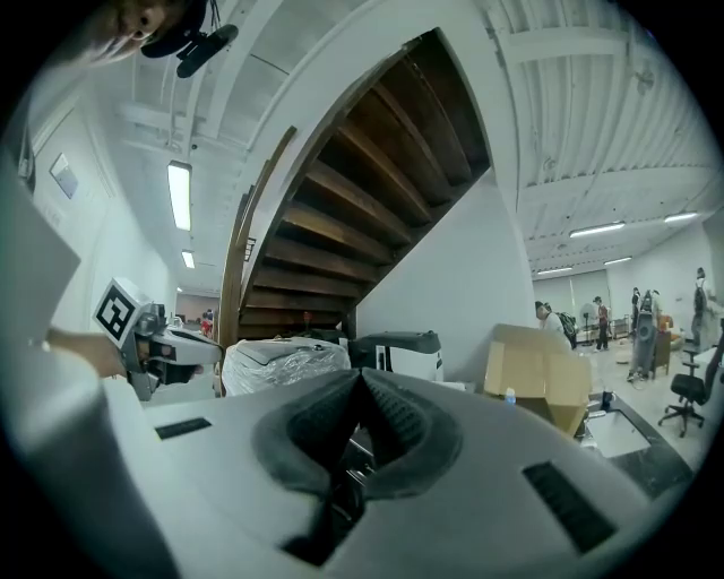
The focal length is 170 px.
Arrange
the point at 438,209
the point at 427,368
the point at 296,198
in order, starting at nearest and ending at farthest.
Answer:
the point at 296,198
the point at 427,368
the point at 438,209

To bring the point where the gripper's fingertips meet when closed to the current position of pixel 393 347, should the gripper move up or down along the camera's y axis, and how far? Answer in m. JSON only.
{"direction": "down", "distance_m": 0.358}

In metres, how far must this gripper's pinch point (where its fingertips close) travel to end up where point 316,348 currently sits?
0.672

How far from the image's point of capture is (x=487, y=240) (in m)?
1.222

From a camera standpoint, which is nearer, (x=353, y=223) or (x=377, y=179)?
(x=377, y=179)

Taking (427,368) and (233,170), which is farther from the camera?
(233,170)

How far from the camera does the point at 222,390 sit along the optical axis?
1.008 meters

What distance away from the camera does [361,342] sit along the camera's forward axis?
4.225 feet

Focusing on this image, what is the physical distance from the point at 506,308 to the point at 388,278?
1124 millimetres

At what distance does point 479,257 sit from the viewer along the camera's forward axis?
1.258 metres

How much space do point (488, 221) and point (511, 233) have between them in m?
0.227

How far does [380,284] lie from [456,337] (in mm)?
924

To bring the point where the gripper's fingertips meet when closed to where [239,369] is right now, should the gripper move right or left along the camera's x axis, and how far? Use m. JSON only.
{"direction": "left", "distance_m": 0.534}

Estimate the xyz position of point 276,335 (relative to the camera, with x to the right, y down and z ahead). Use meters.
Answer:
(-0.912, 0.518, 1.685)

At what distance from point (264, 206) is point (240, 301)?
3.062ft

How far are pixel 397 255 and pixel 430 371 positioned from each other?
112.2 centimetres

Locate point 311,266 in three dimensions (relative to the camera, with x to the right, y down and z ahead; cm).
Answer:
(-37.7, -15.8, 125.2)

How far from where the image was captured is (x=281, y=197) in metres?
0.793

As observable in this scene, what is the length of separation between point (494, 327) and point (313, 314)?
177.8 centimetres

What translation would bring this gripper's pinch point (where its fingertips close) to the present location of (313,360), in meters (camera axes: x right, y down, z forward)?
(-0.186, 0.244, 0.542)

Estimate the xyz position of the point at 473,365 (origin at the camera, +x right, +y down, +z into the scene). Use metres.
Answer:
(0.935, 0.658, 1.201)

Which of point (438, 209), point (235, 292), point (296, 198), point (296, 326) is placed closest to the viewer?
point (296, 198)

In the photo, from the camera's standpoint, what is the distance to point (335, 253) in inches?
55.98

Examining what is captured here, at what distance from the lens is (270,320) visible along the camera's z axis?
155.6cm

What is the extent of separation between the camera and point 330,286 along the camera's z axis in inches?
64.66

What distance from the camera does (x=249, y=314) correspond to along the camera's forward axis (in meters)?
1.386

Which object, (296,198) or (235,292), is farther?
(235,292)
